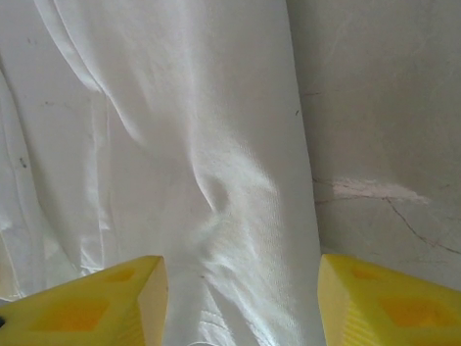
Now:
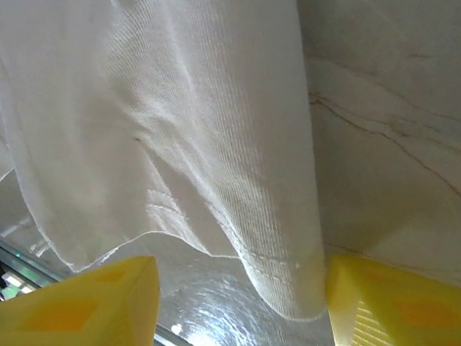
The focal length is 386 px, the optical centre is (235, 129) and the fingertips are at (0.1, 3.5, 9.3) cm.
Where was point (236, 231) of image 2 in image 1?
out of view
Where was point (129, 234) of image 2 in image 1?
[182, 344]
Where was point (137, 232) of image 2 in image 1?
[187, 343]
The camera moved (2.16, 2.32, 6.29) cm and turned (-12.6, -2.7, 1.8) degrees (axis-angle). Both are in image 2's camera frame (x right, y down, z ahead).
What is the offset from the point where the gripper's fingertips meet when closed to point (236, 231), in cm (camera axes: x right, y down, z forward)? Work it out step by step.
Match in image 1: out of view, so can't triangulate
Depth by eye: about 9.1 cm
Right of the camera = (x - centre x) * depth / focal length = (236 - 235) * 9.1 / 386 = 0.0 cm
Down from the camera = (y - centre y) * depth / focal length = (231 - 129) * 9.1 / 386 = 2.4 cm
Offset = (right, down, depth) - fingertips = (0.0, 2.4, 9.1) - (0.1, 3.5, 9.3) = (-0.1, -1.1, -0.2) cm
Between the fingers? maybe
